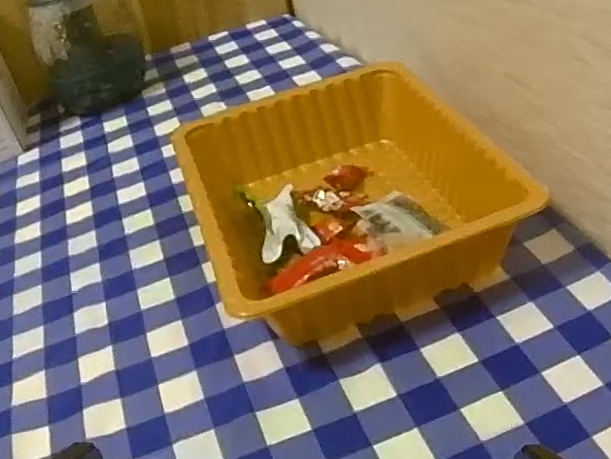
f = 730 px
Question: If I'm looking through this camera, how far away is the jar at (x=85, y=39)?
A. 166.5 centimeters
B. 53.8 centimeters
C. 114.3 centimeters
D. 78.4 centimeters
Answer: D. 78.4 centimeters

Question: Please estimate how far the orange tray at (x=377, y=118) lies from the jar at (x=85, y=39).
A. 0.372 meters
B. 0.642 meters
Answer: A. 0.372 meters

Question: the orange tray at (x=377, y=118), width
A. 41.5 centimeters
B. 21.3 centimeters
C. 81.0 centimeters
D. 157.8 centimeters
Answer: B. 21.3 centimeters

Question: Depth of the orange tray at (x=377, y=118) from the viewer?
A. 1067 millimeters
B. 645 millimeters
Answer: B. 645 millimeters

